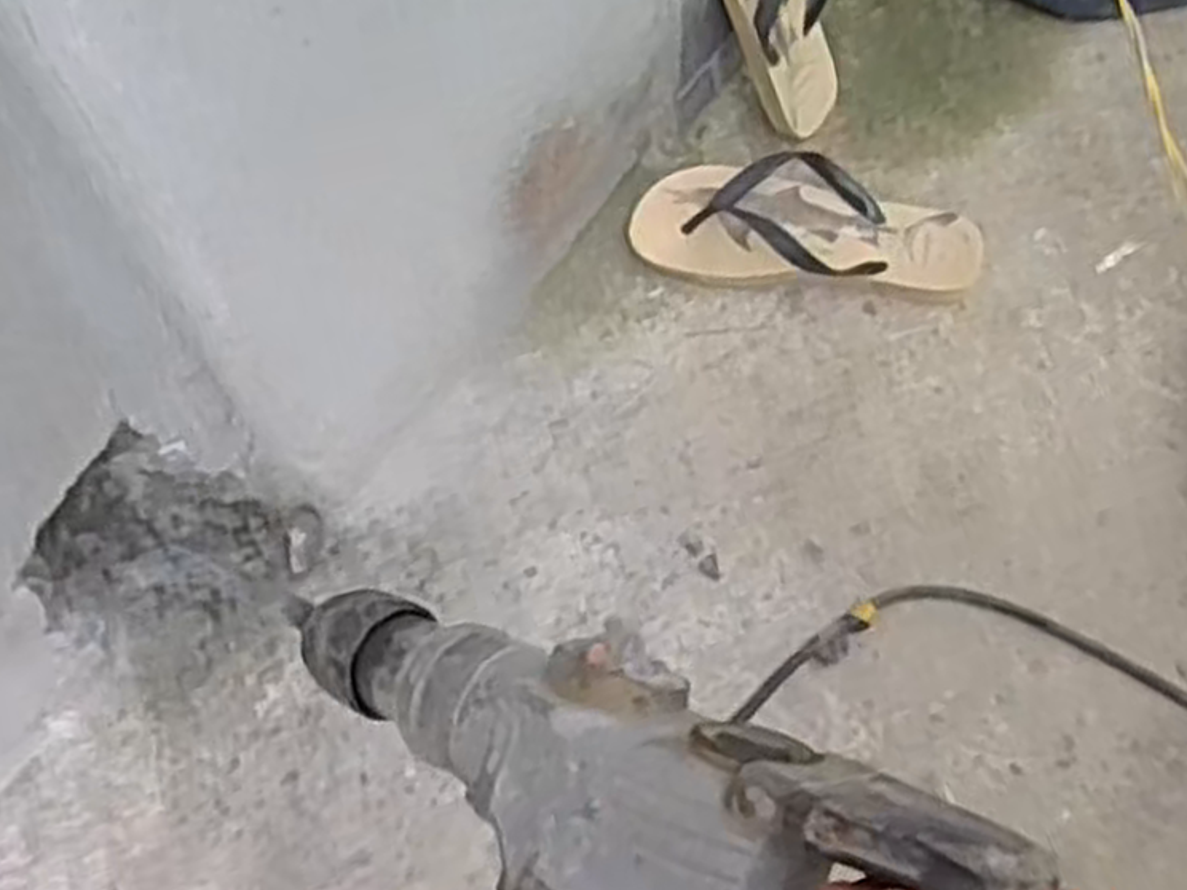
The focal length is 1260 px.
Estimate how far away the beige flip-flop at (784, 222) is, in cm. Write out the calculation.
Endpoints: (628, 217), (983, 235)
True size ≈ 23.5 cm
Size in pixels = √((983 − 628)² + (235 − 217)²) = 355 px
Distance = focal length × true size / size in pixels = 1260 × 23.5 / 355 = 83.4 cm
